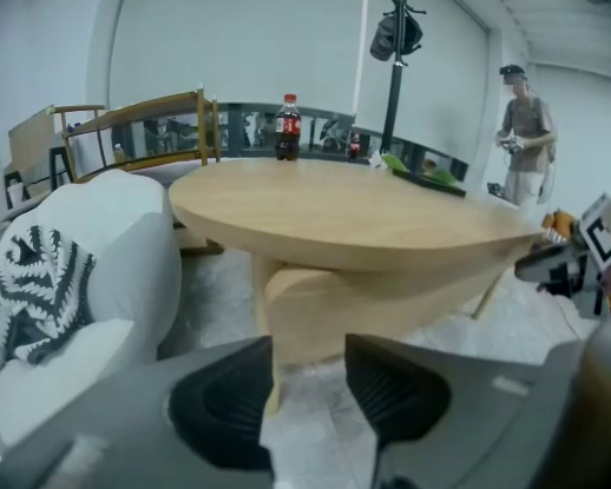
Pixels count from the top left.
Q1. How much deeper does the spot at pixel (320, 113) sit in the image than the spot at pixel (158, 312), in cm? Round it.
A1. 87

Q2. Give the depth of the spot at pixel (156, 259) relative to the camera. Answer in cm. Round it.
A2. 29

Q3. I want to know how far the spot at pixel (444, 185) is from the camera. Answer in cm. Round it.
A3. 28

